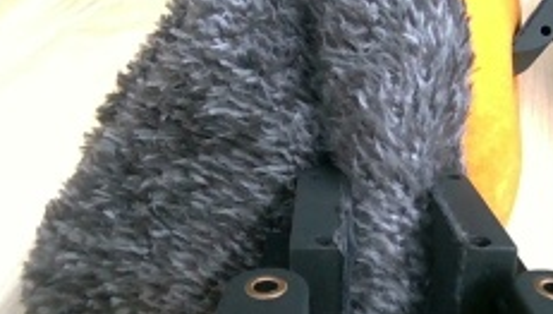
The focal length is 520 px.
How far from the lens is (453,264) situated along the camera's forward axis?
7.2cm

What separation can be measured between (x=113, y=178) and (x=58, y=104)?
0.444ft

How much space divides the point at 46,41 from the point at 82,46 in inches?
0.56

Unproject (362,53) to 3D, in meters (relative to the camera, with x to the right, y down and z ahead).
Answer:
(0.014, -0.017, 0.084)

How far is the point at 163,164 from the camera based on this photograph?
9.5 centimetres

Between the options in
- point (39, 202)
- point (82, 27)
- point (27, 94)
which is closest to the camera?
point (39, 202)

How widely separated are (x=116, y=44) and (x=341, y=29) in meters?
0.183

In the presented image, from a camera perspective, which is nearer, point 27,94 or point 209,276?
point 209,276

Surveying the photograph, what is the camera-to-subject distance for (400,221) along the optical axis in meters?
0.085

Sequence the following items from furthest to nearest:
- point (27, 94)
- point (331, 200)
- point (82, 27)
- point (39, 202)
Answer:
point (82, 27), point (27, 94), point (39, 202), point (331, 200)

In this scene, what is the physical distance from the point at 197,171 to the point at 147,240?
1.5 cm

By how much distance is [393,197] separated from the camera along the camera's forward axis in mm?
85

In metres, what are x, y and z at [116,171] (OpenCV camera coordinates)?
(-0.029, 0.003, 0.097)

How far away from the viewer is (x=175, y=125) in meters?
0.093

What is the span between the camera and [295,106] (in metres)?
0.090

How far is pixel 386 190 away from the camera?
0.278ft

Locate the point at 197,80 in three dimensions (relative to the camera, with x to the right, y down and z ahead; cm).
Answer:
(-1.3, -1.3, 9.2)

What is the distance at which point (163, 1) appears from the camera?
0.272 meters

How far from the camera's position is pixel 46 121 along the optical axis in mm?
211

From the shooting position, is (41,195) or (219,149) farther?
(41,195)

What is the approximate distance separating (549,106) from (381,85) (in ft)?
0.875

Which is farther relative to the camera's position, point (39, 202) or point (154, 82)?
point (39, 202)
